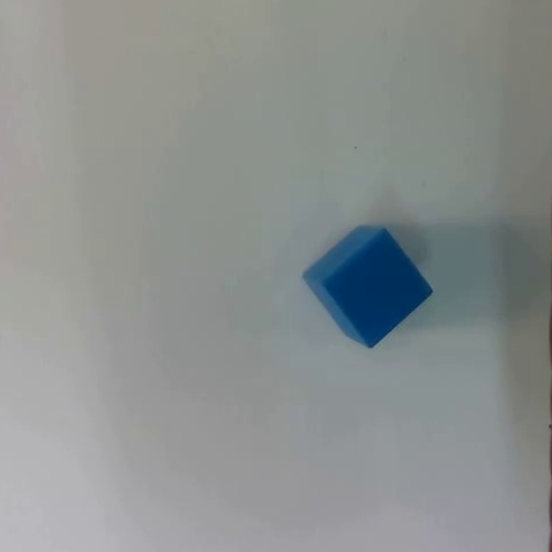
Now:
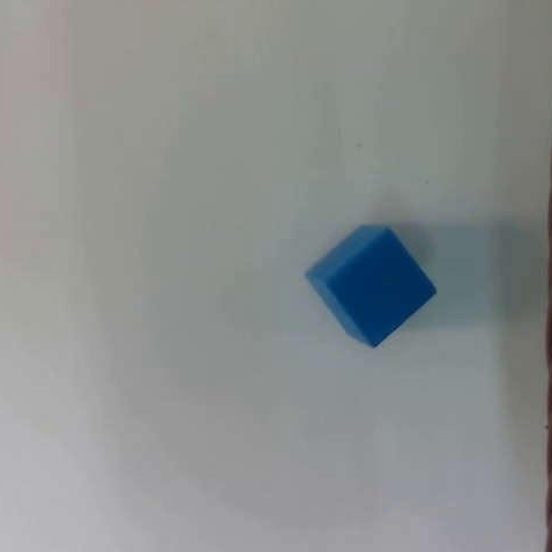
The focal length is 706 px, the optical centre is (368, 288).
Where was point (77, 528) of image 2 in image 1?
[78, 528]
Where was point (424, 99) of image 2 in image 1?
[420, 101]
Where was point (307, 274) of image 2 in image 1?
[304, 275]
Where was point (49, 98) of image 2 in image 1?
[47, 102]
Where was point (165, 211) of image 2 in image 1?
[163, 214]
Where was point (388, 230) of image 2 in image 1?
[385, 231]
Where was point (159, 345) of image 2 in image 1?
[158, 347]
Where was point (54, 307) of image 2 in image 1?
[54, 309]
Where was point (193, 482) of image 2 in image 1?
[192, 482]
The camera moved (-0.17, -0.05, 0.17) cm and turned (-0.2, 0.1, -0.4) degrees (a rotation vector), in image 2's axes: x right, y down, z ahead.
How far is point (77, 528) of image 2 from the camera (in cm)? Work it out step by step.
In image 1: (78, 528)
Lens distortion: small
With the camera's turn undone = (78, 528) rotated by (0.2, -0.1, 0.4) degrees = (75, 523)
Disparity in y = 523 - 528 = -5 px, too small to triangulate
Estimated depth ≈ 24.1 cm
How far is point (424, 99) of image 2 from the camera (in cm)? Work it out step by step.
In image 1: (420, 101)
Lens distortion: small
With the camera's turn undone = (420, 101) rotated by (0.2, -0.1, 0.4) degrees = (420, 99)
Disparity in x = 420 - 424 = -4 px, too small to triangulate
Estimated depth ≈ 26.8 cm
